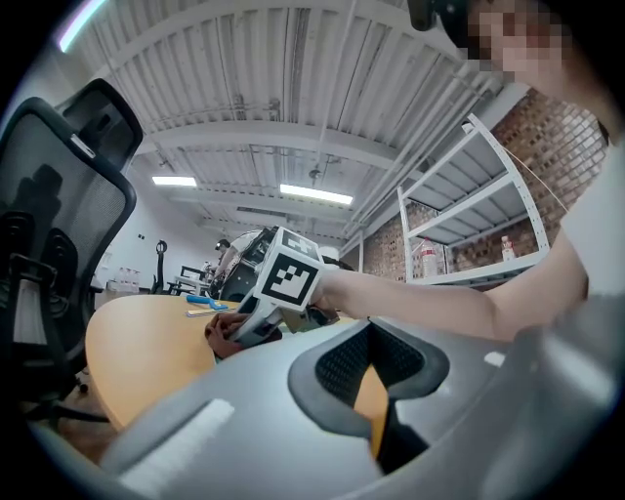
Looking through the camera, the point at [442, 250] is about 128 centimetres away.
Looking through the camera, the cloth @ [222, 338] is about 17 centimetres away.
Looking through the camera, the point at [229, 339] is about 18 centimetres away.
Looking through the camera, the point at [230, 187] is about 308 centimetres away.
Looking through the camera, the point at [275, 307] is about 17 centimetres away.
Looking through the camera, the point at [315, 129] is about 164 centimetres away.
